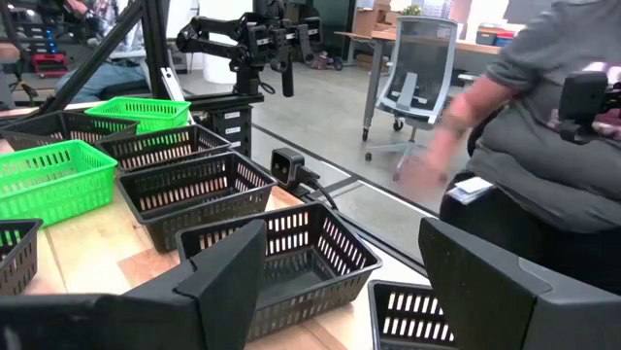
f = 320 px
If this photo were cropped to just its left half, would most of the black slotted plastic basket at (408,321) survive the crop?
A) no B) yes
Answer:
A
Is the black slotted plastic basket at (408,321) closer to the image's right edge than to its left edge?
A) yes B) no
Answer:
A
